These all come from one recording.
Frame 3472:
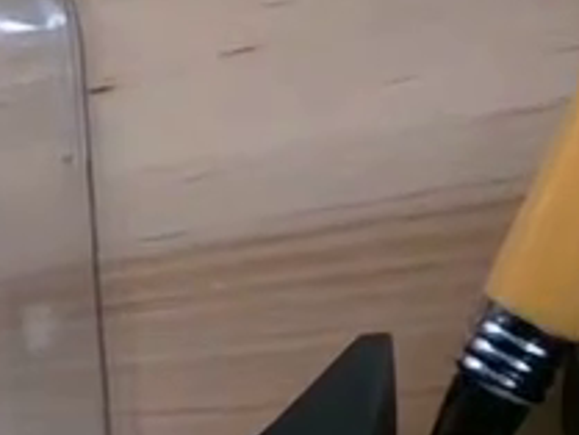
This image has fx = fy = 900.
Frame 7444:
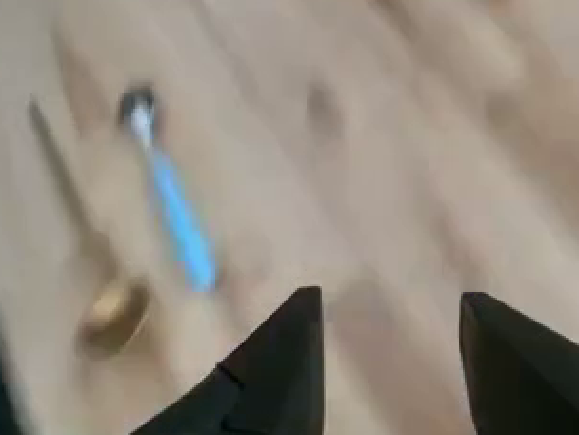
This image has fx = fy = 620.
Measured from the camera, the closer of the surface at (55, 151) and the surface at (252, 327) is the surface at (252, 327).
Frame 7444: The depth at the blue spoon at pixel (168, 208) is 15.6 inches.
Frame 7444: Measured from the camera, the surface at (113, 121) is 17.1 inches away.
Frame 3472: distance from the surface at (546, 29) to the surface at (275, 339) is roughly 2.2 inches
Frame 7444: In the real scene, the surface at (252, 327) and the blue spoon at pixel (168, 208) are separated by 3.8 inches, point to point.
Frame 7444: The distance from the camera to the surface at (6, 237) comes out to 17.2 inches.
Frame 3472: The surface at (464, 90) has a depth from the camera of 4.6 inches.
